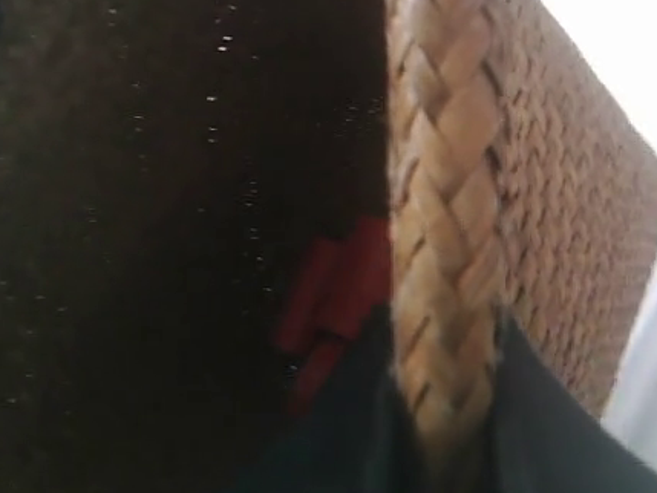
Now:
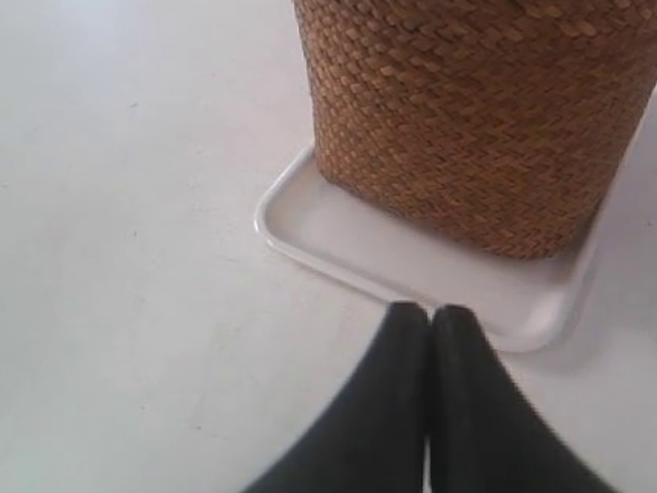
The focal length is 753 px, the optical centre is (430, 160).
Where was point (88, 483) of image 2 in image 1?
out of view
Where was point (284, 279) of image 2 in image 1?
out of view
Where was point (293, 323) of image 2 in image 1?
out of view
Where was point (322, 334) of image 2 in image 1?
out of view
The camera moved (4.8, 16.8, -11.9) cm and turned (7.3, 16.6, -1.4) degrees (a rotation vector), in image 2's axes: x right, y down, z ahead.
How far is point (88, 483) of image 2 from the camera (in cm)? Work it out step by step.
In image 1: out of view, so can't triangulate
Depth by eye ~ 35.0 cm
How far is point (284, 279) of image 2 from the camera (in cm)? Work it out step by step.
In image 1: out of view, so can't triangulate
Depth by eye ~ 43.0 cm
